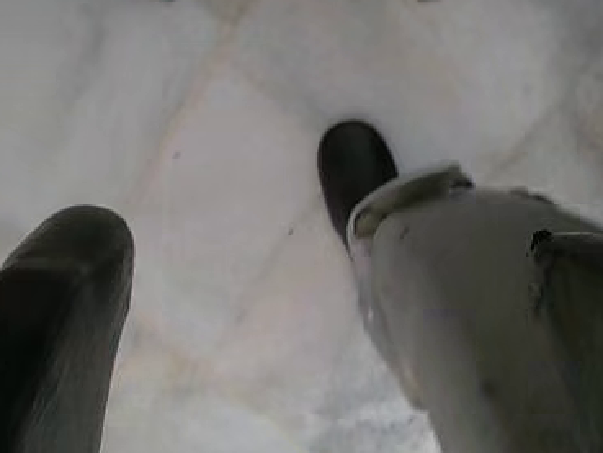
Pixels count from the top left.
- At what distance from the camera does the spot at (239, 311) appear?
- 64.8 cm
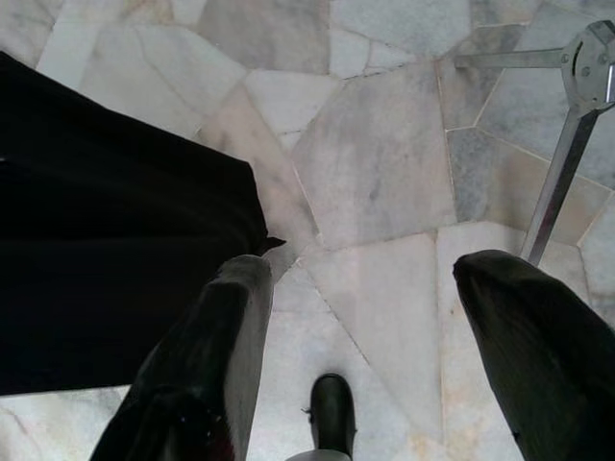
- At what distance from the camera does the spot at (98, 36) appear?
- 79.1 cm
